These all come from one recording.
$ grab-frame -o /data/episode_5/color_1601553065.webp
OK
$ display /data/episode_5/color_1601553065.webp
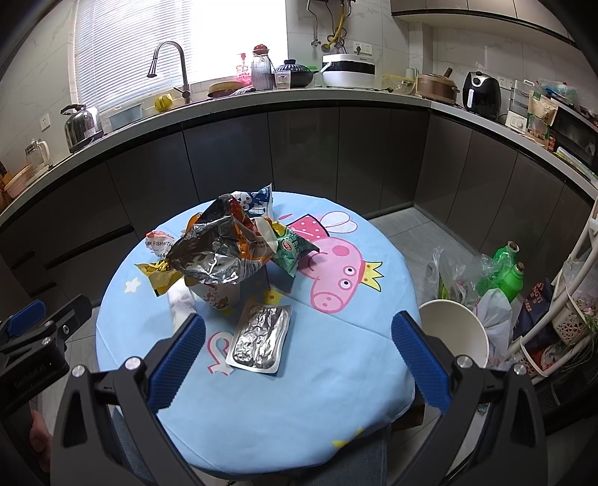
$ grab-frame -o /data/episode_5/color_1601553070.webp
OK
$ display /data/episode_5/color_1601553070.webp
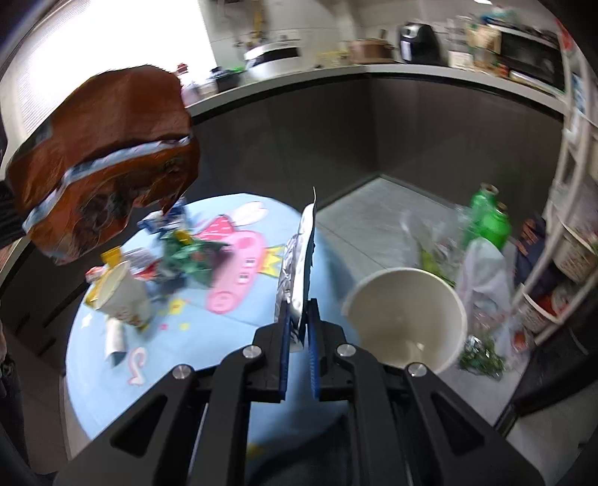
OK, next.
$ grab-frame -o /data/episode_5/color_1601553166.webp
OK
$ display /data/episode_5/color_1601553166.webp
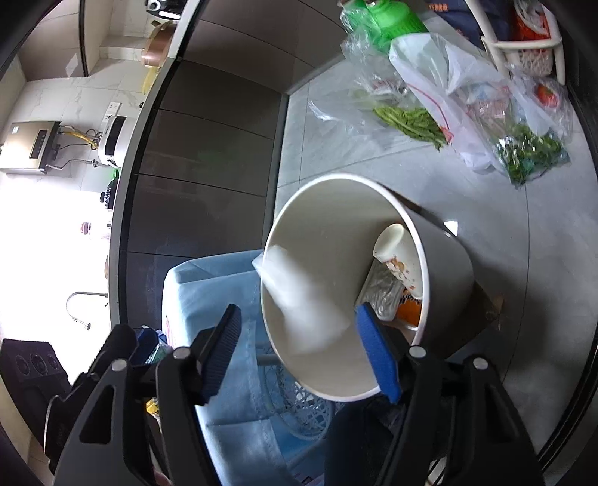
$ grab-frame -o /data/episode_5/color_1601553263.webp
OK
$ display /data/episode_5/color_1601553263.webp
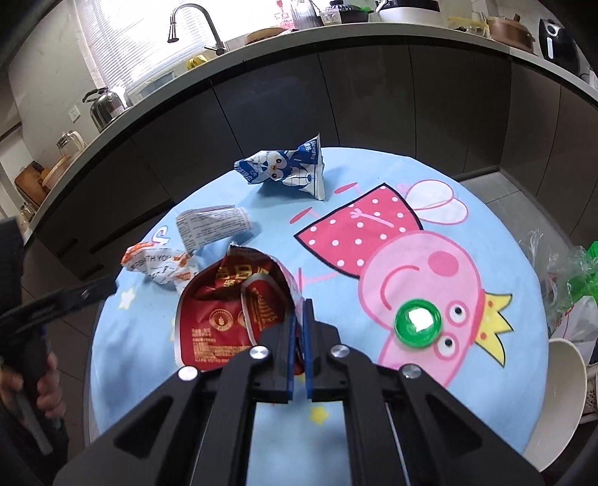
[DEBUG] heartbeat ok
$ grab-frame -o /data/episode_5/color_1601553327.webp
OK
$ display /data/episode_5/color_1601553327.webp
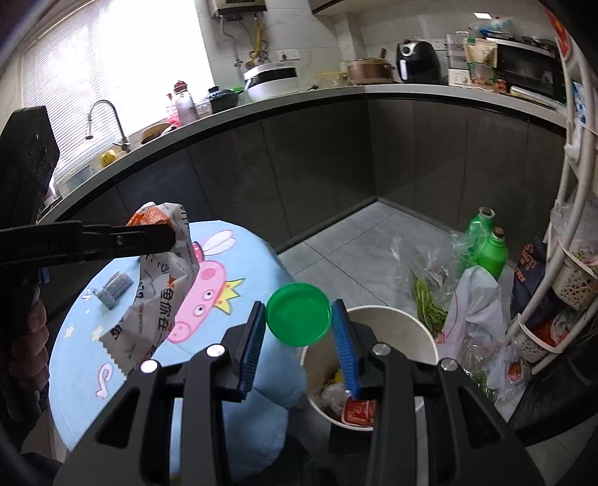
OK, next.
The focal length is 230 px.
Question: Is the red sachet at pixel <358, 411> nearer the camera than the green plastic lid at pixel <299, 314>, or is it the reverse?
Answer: green plastic lid

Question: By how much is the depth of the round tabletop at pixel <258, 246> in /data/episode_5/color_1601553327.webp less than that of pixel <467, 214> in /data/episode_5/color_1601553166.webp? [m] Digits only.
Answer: 0.093

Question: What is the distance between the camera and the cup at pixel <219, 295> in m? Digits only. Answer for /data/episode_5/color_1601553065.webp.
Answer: 0.289

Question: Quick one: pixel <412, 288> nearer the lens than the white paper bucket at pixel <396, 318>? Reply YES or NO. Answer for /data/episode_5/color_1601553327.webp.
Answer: NO.

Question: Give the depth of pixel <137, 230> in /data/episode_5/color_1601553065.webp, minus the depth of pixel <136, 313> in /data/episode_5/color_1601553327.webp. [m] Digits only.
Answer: 0.753

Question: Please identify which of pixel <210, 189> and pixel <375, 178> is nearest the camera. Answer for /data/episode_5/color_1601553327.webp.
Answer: pixel <210, 189>

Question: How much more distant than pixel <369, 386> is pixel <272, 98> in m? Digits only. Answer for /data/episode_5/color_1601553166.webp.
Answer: 0.995

